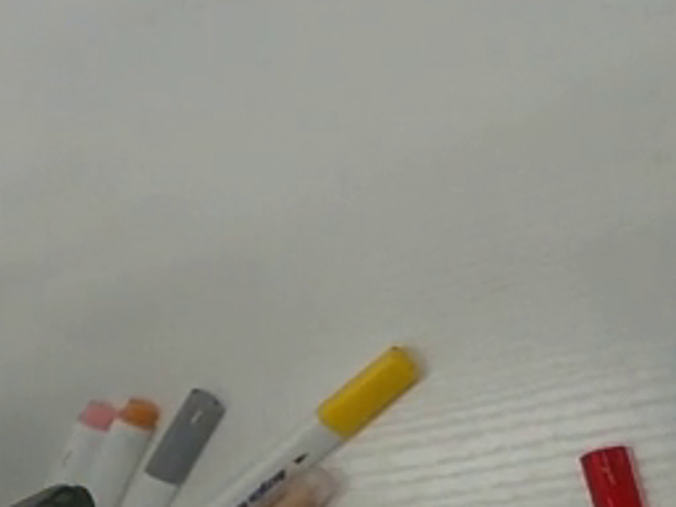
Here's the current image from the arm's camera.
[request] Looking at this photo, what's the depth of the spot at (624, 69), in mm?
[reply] Approximately 289 millimetres
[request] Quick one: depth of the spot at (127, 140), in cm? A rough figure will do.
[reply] Approximately 38 centimetres
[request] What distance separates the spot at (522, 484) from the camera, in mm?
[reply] Approximately 278 millimetres
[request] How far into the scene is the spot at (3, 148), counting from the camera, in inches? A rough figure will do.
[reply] Approximately 16 inches
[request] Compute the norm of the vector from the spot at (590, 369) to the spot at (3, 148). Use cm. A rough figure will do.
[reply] Approximately 25 centimetres
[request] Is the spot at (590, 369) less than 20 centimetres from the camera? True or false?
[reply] False
